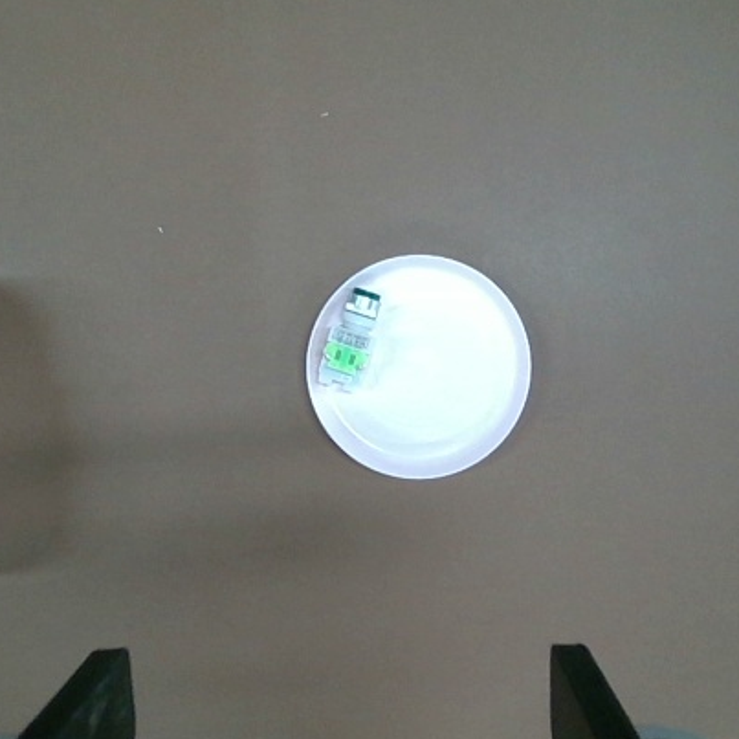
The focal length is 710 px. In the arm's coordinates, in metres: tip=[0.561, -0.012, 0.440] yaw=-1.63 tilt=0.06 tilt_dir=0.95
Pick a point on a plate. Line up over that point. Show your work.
Plate: at (441, 397)
Spot straight below the gripper: (397, 426)
Offset right in the picture ~ 0.037 m
Offset up in the picture ~ 0.024 m
Picture right, in the arm's axes = (cos(yaw), sin(yaw)) = (cos(-1.63), sin(-1.63)) = (-0.059, -0.998)
Picture up, in the arm's axes = (-sin(yaw), cos(yaw)) = (0.998, -0.059)
Move = offset right * picture right + offset up * picture up = 0.037 * (-0.059, -0.998) + 0.024 * (0.998, -0.059) = (0.022, -0.038) m
Target = tip + move = (0.561, -0.012) + (0.022, -0.038) = (0.583, -0.050) m
Distance to move = sqrt(0.022**2 + (-0.038)**2) = 0.044 m
Already lined up (within 0.02 m)? 0.044 >= 0.02, so no
